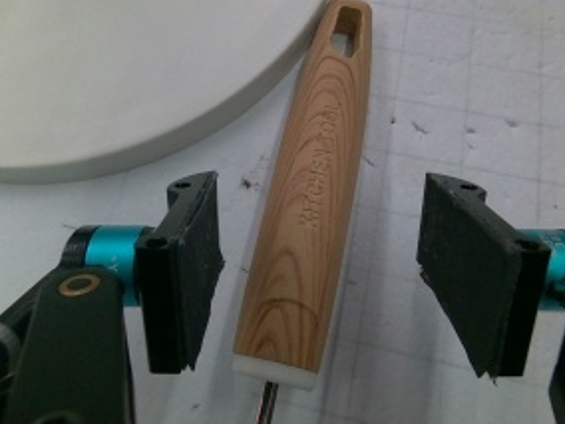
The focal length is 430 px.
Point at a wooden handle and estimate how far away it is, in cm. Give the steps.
Location: (315, 206)
Edges: (272, 181), (353, 199)
Apparent size = √((353 − 272)² + (199 − 181)²) = 83 px
Real size ≈ 2.3 cm
Distance from the camera = focal length × real size / apparent size = 430 × 2.3 / 83 = 11.9 cm
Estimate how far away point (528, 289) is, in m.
0.07
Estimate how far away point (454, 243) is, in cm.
8.6
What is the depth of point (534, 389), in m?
0.11
